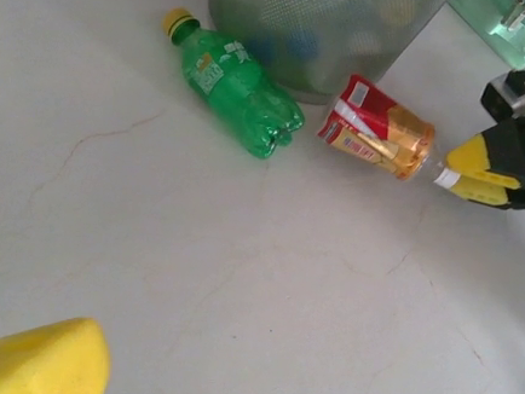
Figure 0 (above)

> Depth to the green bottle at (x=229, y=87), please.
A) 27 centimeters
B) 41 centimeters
B)
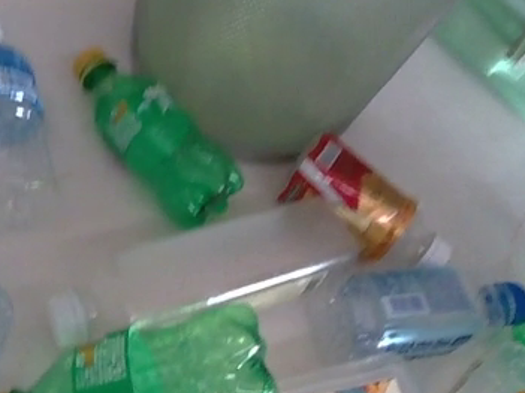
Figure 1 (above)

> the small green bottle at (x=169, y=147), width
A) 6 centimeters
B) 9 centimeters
A)
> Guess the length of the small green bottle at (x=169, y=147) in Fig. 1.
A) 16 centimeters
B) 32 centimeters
A)
